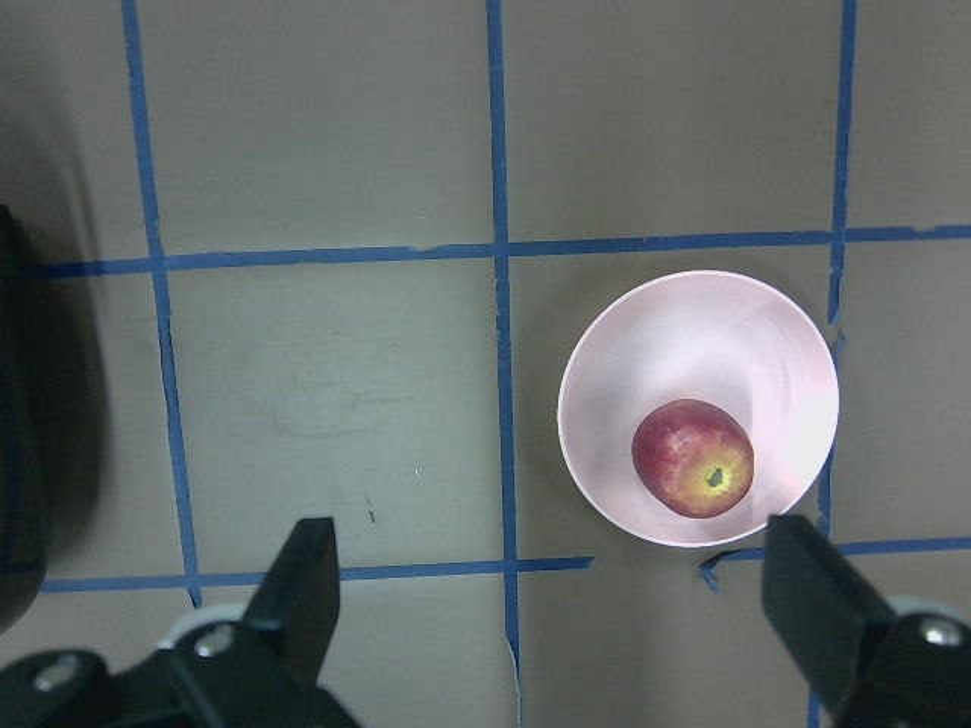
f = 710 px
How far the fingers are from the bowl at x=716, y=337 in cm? Approximately 38.2 centimetres.
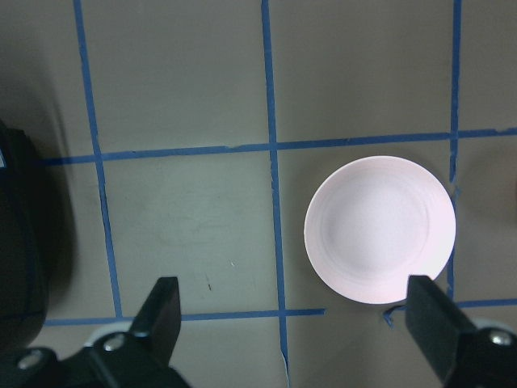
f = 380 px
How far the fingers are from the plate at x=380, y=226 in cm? Approximately 38.7 centimetres.
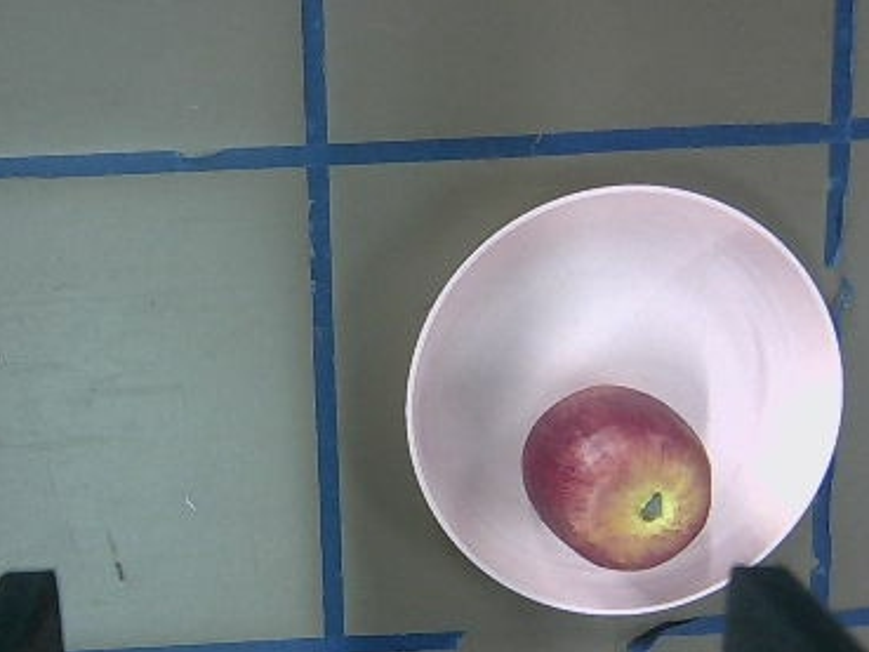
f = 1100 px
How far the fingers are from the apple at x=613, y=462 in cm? Approximately 31.3 centimetres.
